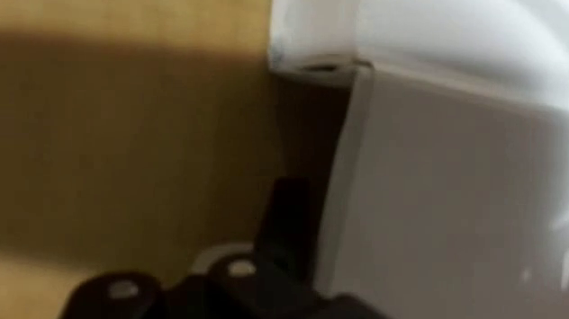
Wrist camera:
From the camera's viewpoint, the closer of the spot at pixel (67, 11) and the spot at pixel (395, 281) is the spot at pixel (67, 11).
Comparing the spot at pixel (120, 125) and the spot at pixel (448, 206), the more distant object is the spot at pixel (448, 206).
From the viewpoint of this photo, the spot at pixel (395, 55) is 6.4 inches away.
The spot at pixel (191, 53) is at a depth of 5.9 inches.
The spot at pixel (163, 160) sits 5.8 inches from the camera.
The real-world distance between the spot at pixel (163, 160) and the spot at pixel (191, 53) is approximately 1.0 inches.
